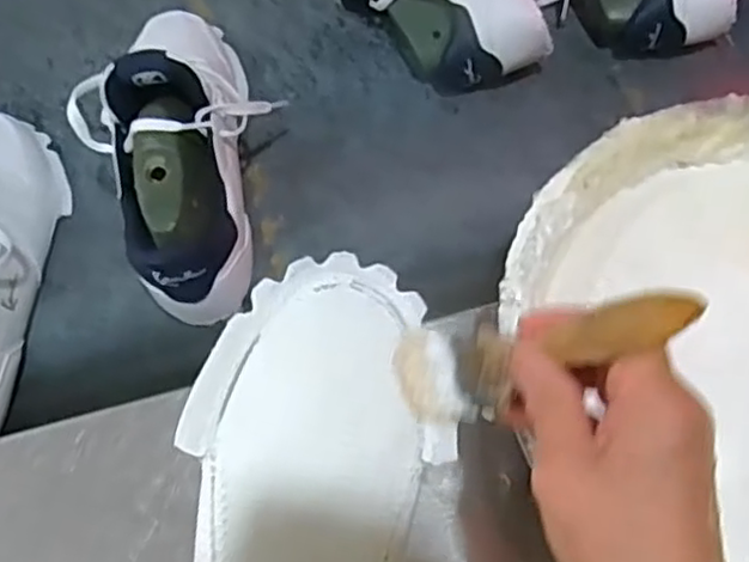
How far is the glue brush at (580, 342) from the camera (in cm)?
31.6
